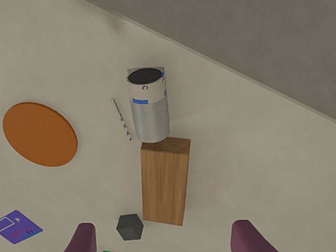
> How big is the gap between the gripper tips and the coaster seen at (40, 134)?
Roughly 293 mm.
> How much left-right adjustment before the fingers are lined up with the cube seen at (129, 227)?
Left by 10 mm.
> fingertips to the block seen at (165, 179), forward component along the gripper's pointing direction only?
Roughly 221 mm.
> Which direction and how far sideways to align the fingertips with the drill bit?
Left by 21 mm.
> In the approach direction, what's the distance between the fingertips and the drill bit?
Roughly 234 mm.
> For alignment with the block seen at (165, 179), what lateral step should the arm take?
Right by 26 mm.
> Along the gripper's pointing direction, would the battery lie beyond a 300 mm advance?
No.
